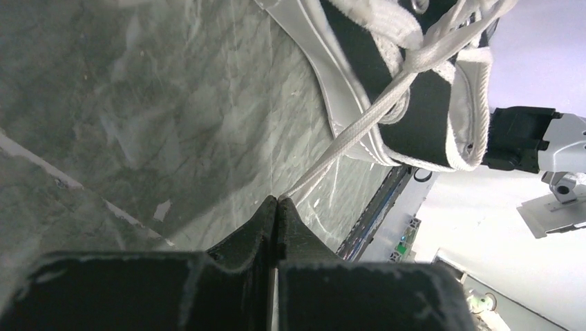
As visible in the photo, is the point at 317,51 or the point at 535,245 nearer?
the point at 317,51

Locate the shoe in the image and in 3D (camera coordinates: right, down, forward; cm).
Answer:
(414, 116), at (6.1, -2.5, 14.9)

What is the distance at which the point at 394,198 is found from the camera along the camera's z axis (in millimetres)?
482

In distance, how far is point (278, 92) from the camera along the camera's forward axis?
14.5 cm

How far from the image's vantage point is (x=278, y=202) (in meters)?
0.133

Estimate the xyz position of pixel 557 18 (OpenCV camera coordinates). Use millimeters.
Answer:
(478, -268, 533)

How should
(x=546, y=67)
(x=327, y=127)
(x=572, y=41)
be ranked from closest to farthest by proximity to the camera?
1. (x=327, y=127)
2. (x=572, y=41)
3. (x=546, y=67)

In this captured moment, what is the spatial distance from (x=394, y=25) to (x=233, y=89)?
6.5 cm

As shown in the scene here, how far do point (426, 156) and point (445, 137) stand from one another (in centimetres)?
2.0

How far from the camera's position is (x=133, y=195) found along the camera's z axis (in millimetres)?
105

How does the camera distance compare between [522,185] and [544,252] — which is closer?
[522,185]

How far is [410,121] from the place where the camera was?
5.99 inches

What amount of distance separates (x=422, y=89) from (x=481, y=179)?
139.6 cm

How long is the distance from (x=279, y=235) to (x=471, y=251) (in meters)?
2.270

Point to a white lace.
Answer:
(349, 138)

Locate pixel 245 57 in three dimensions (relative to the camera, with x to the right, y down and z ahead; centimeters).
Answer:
(-1.9, -4.4, 12.0)

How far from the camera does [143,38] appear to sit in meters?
0.086

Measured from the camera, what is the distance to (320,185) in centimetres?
23.2

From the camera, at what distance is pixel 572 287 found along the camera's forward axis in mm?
1633
